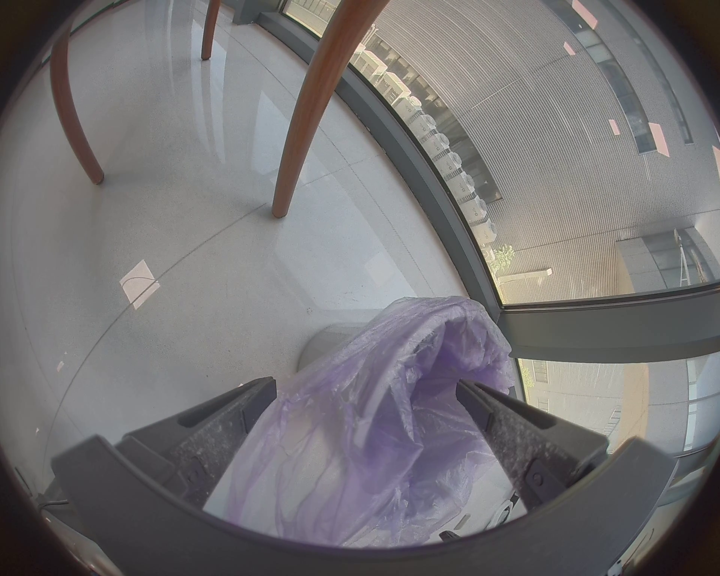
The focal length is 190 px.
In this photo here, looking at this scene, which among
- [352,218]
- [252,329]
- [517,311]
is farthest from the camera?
[517,311]

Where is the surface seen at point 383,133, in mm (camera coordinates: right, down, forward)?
(60, -393, 412)

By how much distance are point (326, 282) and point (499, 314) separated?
59.1 cm

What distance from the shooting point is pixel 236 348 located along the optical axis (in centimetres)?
25.8

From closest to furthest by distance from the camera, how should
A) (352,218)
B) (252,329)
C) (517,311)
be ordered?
(252,329)
(352,218)
(517,311)

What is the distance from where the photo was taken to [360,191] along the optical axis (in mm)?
398

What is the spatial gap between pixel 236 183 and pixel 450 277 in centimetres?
55.6

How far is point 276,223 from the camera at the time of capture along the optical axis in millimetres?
307

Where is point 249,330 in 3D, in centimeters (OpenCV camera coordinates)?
(-17.0, 6.5, 27.2)

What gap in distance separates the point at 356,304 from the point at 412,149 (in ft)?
1.395

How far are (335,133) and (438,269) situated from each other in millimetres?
430

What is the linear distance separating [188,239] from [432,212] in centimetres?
53.5

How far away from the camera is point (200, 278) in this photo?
0.242m

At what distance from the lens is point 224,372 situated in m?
0.244

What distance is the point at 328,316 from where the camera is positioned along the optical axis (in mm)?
338

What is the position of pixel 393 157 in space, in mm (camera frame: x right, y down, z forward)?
(86, -340, 444)

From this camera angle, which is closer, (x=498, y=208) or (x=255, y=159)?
(x=255, y=159)

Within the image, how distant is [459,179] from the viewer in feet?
1.513

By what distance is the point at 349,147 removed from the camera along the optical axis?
1.295ft

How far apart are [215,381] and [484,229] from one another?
0.715 m

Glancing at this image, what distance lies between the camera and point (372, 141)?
1.415 ft

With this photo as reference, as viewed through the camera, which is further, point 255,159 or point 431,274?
point 431,274

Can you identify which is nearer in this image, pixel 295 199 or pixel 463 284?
pixel 295 199
